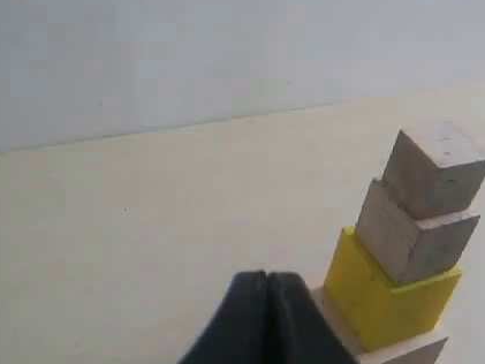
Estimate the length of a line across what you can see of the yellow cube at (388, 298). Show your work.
True size ~ 8.2 cm
Edges: (327, 276), (438, 317)
Apparent size = sqrt((438 - 327)**2 + (317 - 276)**2) = 118 px
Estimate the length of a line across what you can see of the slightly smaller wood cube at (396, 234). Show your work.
True size ~ 6.8 cm
Edges: (357, 221), (460, 256)
Apparent size = sqrt((460 - 357)**2 + (256 - 221)**2) = 109 px
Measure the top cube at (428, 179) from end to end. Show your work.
True size ~ 5.9 cm
Edges: (410, 214), (456, 128)
Apparent size = sqrt((456 - 410)**2 + (214 - 128)**2) = 98 px
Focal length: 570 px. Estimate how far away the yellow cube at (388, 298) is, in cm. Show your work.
Depth = focal length * true size / apparent size = 570 * 8.2 / 118 = 39.6 cm
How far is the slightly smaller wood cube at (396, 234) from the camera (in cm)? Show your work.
Depth = focal length * true size / apparent size = 570 * 6.8 / 109 = 35.6 cm
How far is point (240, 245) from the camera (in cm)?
55.5
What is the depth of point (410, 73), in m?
0.85
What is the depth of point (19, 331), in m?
0.45
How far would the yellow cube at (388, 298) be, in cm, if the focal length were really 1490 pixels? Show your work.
Depth = focal length * true size / apparent size = 1490 * 8.2 / 118 = 103.5 cm
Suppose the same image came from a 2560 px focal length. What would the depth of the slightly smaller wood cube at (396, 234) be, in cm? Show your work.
Depth = focal length * true size / apparent size = 2560 * 6.8 / 109 = 159.7 cm
